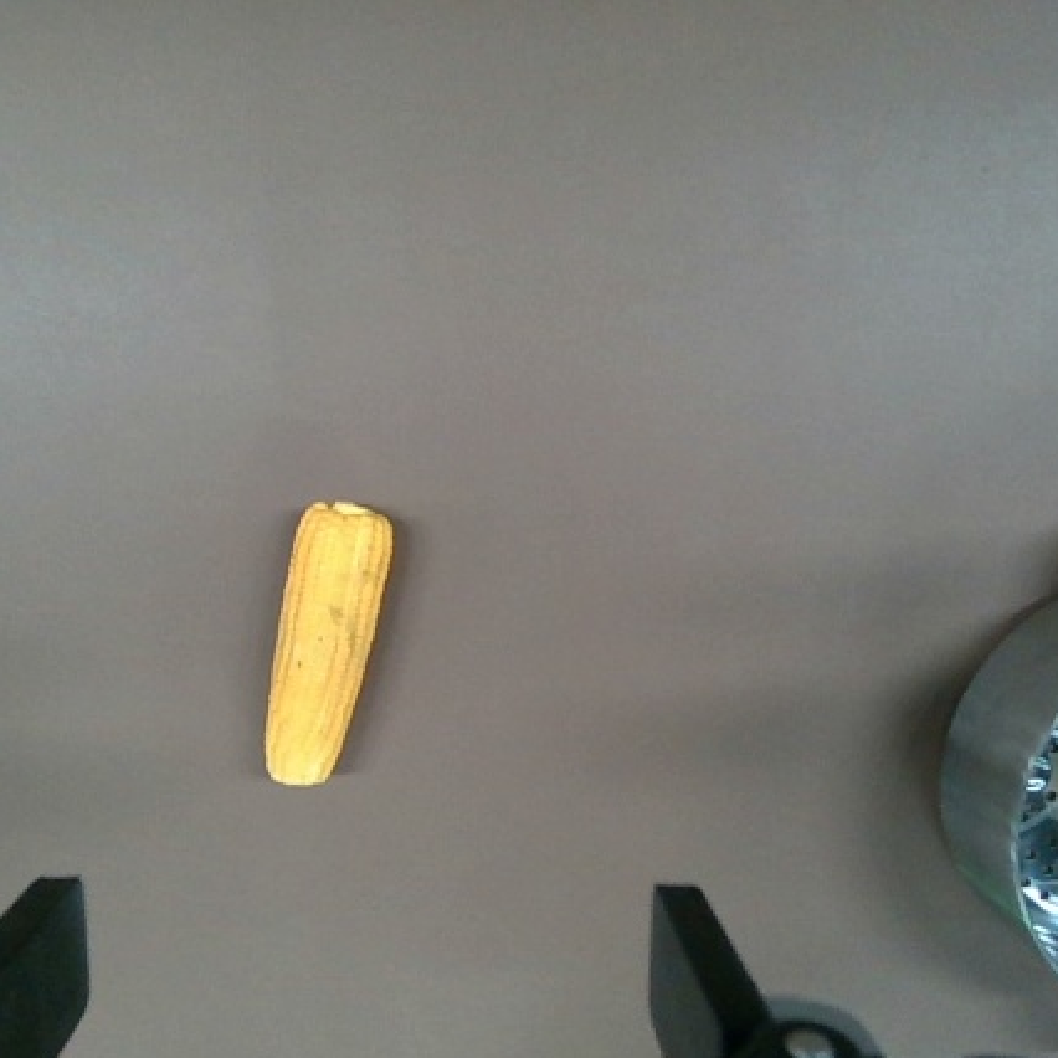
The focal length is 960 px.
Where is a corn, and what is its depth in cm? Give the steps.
Position in the image: (339, 572)
Edge pixels: (298, 786), (350, 505)
Apparent size = sqrt((350 - 298)^2 + (786 - 505)^2) = 286 px
Actual size ≈ 15.5 cm
Distance = focal length * actual size / apparent size = 960 * 15.5 / 286 = 52.0 cm
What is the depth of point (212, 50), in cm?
49.2
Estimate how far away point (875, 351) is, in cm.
51.1
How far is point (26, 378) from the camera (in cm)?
52.2
